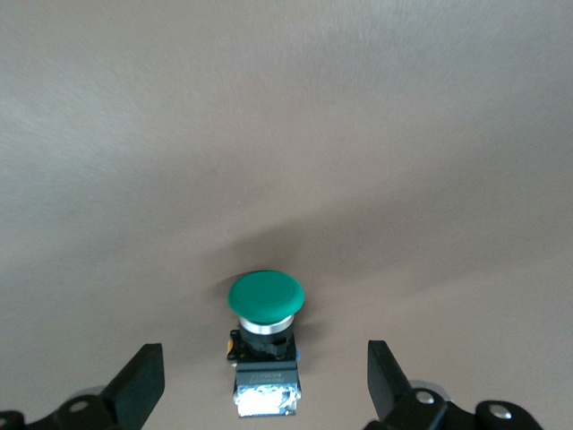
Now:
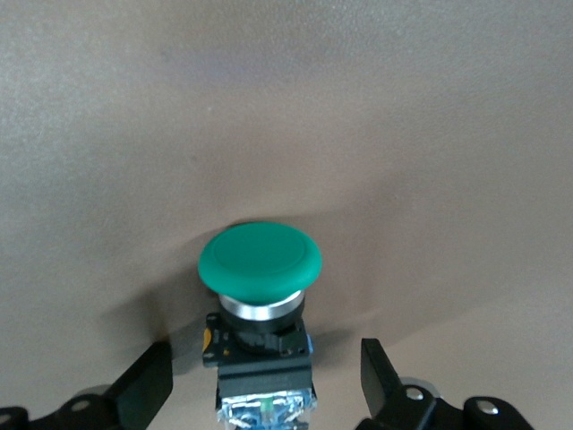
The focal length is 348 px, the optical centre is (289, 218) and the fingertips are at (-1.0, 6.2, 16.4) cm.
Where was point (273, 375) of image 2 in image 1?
[272, 372]
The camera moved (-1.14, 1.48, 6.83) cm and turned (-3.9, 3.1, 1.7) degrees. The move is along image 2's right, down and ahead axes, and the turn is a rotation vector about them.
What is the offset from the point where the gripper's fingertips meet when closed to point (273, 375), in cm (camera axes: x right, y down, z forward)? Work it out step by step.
Match in image 1: (272, 372)
Lens distortion: small
Without the rotation = (272, 372) rotated by (3.9, -3.1, -1.7) degrees = (258, 346)
Shift in y = 346 − 375 = -29 px
Pixels from centre = 346 − 218 = 128 px
Depth = (focal length × move down − pixels from centre × move ahead) / shift = (348 × 1.48 − 128 × 6.83) / (-29) = (515.04 − 874.24) / (-29) = -359.2 / (-29) = 12.4 cm
Right of the camera = (x − centre x) × depth / focal length = (273 − 289) × 12.4 / 348 = -0.6 cm
Down from the camera = (y − centre y) × depth / focal length = (375 − 218) × 12.4 / 348 = 5.6 cm
From the fingertips = (right, down, depth) − fingertips = (-0.6, 5.6, 12.4) − (-1.0, 6.2, 16.4) = (0.4, -0.6, -4.0) cm
Is that point where the fingertips would close? maybe
